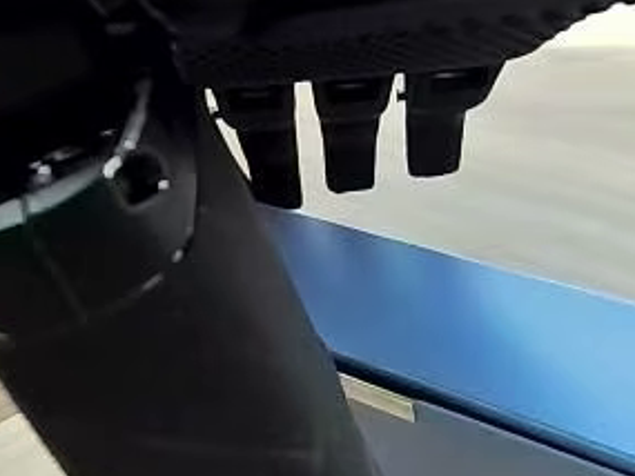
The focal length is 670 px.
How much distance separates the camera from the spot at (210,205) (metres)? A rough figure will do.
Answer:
0.06 m
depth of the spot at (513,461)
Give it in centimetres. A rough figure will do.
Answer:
13 cm
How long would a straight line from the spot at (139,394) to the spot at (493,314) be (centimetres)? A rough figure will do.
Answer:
10 cm
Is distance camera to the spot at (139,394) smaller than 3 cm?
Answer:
no
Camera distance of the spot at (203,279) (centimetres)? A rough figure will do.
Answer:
6 cm
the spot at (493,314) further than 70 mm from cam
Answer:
yes
